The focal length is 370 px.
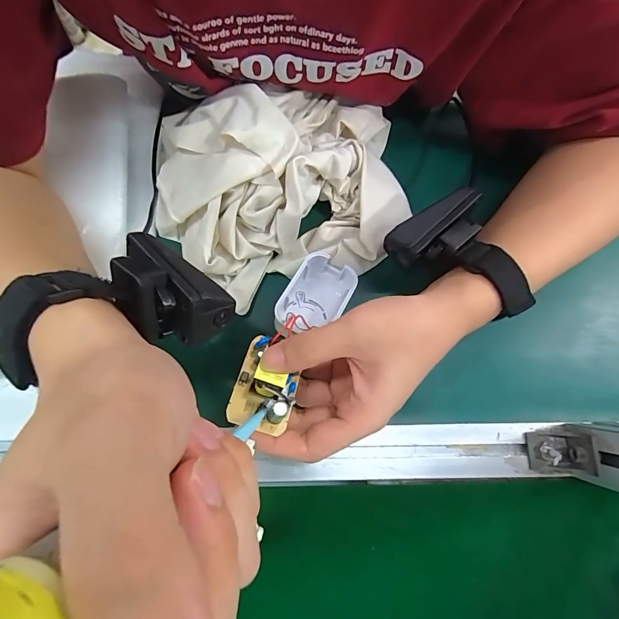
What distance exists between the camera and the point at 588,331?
12.87 inches

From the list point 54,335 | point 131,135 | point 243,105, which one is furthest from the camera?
point 131,135

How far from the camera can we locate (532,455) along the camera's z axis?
0.951ft

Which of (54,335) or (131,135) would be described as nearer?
(54,335)

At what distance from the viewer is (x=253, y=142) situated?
0.262 metres

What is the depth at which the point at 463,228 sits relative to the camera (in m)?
0.250

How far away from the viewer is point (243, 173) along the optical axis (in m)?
0.275

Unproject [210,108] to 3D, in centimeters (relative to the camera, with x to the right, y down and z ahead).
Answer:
(-7.4, -15.1, 28.0)

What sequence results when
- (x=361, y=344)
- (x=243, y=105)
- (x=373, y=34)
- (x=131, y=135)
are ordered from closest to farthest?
(x=361, y=344) < (x=373, y=34) < (x=243, y=105) < (x=131, y=135)

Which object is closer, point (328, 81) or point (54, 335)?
point (54, 335)

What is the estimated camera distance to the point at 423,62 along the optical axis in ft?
0.844

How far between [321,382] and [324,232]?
125mm

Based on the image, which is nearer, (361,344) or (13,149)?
(361,344)

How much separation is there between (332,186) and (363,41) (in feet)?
0.323

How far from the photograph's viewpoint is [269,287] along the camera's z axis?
31.4cm

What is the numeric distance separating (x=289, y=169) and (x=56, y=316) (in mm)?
183

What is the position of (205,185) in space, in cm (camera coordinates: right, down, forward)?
(-7.8, -9.3, 27.8)

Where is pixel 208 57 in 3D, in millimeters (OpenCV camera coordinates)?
(-68, -171, 251)

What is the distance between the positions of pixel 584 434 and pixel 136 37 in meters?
0.408

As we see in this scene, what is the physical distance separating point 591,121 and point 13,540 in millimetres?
360

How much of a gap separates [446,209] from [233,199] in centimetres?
15.4

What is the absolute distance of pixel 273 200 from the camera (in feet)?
0.920

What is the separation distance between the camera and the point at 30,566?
2.78 inches
